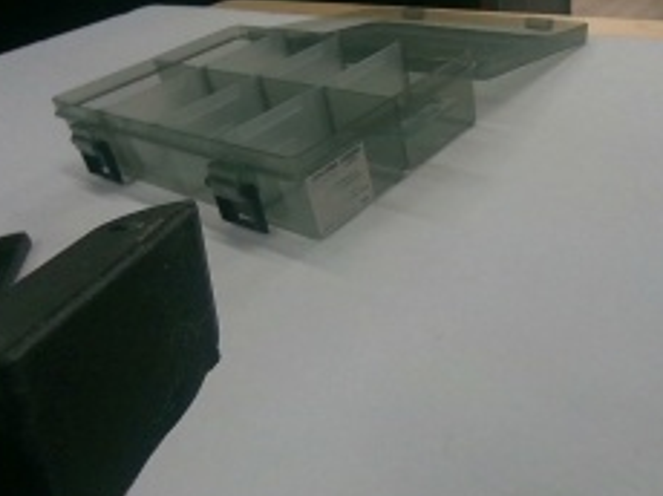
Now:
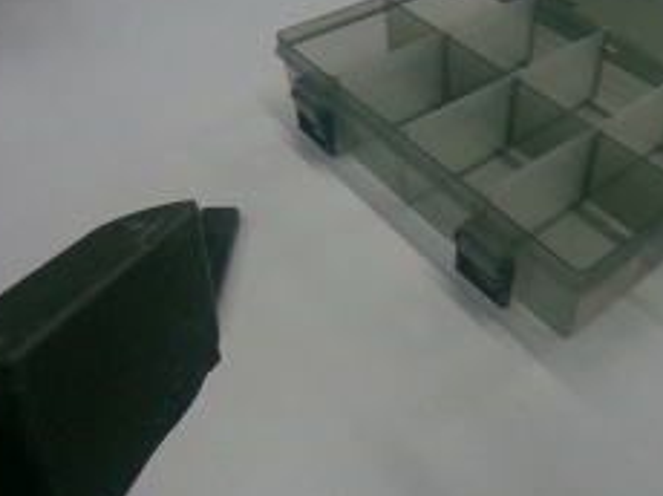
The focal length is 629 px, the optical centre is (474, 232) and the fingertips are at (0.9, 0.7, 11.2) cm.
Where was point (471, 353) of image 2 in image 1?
[236, 271]
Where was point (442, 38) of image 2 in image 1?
[201, 71]
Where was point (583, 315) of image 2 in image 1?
[325, 211]
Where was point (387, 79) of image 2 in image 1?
[154, 104]
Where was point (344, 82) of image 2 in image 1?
[109, 110]
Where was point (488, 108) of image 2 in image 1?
[241, 101]
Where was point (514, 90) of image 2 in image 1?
[261, 85]
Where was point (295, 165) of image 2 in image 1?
[87, 200]
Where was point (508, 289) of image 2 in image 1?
[264, 218]
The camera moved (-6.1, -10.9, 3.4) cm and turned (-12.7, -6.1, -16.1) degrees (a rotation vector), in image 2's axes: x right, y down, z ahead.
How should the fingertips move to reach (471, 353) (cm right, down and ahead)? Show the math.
In image 1: (236, 271)
Lens distortion: small
Corrected for the turn = (236, 271) rotated by (12.7, 6.1, 16.1) degrees = (323, 75)
Shift in y = 75 - 353 = -278 px
Pixels from centre = 75 - 232 = -157 px
Depth = (focal length × move down - pixels from centre × move ahead) / shift = (629 × (-10.9) - (-157) × 3.4) / (-278) = (-6856.1 - (-533.8)) / (-278) = -6322.3 / (-278) = 22.7 cm
Right of the camera = (x - centre x) × depth / focal length = (471 - 474) × 22.7 / 629 = -0.1 cm
Down from the camera = (y - centre y) × depth / focal length = (353 - 232) × 22.7 / 629 = 4.4 cm
From the fingertips = (right, down, depth) - fingertips = (-0.1, 4.4, 22.7) - (0.9, 0.7, 11.2) = (-1.0, 3.7, 11.5) cm
Would closing now pinch that exact spot? no
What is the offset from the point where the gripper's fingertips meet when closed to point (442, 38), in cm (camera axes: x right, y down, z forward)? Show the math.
In image 1: (201, 71)
Lens distortion: small
Corrected for the turn = (201, 71) rotated by (12.7, 6.1, 16.1) degrees = (332, -145)
Shift in y = -145 - 38 = -183 px
Pixels from centre = -145 - 232 = -377 px
Depth = (focal length × move down - pixels from centre × move ahead) / shift = (629 × (-10.9) - (-377) × 3.4) / (-183) = (-6856.1 - (-1281.8)) / (-183) = -5574.3 / (-183) = 30.5 cm
Right of the camera = (x - centre x) × depth / focal length = (442 - 474) × 30.5 / 629 = -1.6 cm
Down from the camera = (y - centre y) × depth / focal length = (38 - 232) × 30.5 / 629 = -9.4 cm
From the fingertips = (right, down, depth) - fingertips = (-1.6, -9.4, 30.5) - (0.9, 0.7, 11.2) = (-2.5, -10.1, 19.3) cm
Would closing now pinch that exact spot? no
